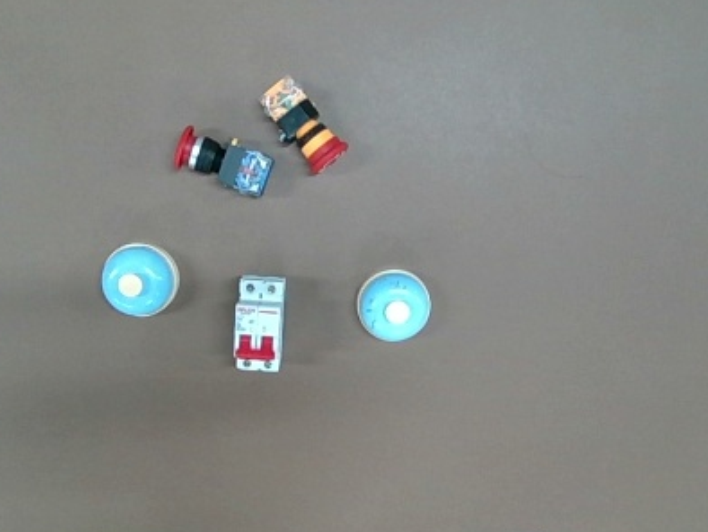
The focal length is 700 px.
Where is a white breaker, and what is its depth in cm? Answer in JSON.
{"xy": [261, 293], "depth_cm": 57.4}
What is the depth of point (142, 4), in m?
0.571
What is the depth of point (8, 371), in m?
0.621
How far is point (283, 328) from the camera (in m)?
0.622
